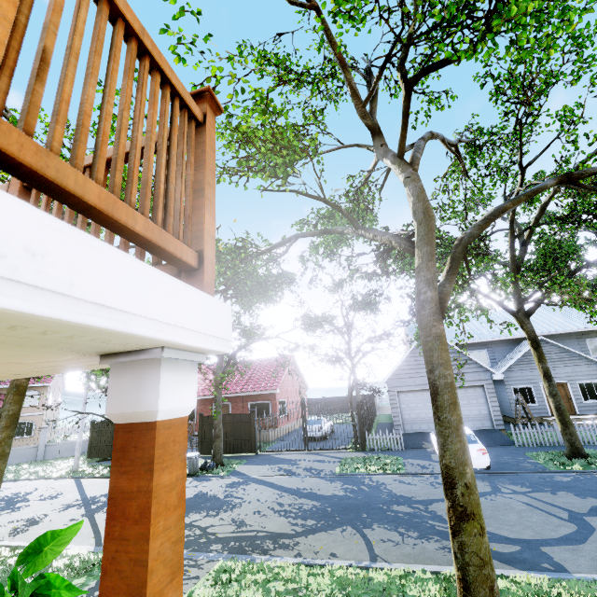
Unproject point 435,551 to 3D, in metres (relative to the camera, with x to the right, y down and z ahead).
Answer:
(3.06, 5.67, 6.68)

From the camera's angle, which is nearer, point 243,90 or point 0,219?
point 0,219

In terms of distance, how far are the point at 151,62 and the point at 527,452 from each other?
18.7m

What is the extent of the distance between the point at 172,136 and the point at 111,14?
381 mm

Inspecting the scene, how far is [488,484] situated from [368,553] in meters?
6.34

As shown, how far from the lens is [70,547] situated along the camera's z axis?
27.2 feet

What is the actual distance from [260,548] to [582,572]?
6.65 metres

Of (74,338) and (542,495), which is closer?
(74,338)

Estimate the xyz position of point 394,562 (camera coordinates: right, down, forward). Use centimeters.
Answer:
(206, 570, 643)

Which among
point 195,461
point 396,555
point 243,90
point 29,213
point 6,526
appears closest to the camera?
point 29,213

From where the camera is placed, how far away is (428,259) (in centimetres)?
578

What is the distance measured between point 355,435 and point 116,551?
20207 mm

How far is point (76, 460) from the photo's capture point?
58.7ft

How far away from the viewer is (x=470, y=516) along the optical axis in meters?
4.64

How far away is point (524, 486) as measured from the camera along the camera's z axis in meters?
10.1

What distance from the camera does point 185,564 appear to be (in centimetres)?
695

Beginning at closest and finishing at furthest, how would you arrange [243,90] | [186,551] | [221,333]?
[221,333]
[243,90]
[186,551]

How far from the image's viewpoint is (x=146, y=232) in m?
0.94

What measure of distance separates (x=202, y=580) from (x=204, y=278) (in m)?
7.99

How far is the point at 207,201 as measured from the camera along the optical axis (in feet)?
4.34

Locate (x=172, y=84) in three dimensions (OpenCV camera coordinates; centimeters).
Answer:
(-52, -89, 124)

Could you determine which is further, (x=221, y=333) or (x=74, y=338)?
(x=221, y=333)

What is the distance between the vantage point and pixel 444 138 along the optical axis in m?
9.62
